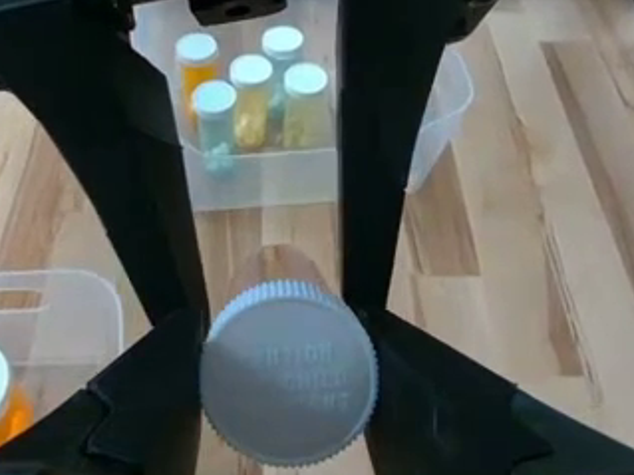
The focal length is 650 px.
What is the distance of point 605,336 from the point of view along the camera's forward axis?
0.388m

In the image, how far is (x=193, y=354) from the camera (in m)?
0.086

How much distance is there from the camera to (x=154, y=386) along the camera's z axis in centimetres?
7.4

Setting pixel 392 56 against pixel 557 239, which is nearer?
pixel 392 56

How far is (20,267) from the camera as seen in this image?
37.6cm

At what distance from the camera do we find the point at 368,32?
4.38 inches

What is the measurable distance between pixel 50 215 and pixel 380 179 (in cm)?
33.2

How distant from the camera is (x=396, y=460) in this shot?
0.090 m

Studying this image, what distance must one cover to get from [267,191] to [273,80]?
70 mm

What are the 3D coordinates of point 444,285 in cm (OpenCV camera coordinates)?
(7.4, 2.8, 39.8)

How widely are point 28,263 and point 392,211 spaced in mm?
317

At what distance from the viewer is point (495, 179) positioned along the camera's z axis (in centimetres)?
44.8

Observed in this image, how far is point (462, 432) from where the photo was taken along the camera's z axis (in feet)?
0.234

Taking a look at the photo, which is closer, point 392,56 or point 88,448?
point 88,448

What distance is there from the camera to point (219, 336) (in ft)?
0.300

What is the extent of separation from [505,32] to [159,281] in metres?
0.484

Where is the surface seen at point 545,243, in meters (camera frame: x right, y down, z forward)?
(0.140, 0.004, 0.422)

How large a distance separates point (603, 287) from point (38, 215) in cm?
35.1

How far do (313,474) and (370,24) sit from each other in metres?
0.267

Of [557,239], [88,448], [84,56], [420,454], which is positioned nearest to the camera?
[88,448]

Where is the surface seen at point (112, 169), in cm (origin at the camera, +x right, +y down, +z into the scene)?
(-3.7, -1.2, 11.2)

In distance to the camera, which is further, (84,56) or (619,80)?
(619,80)

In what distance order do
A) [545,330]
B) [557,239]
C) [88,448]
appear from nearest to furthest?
[88,448], [545,330], [557,239]
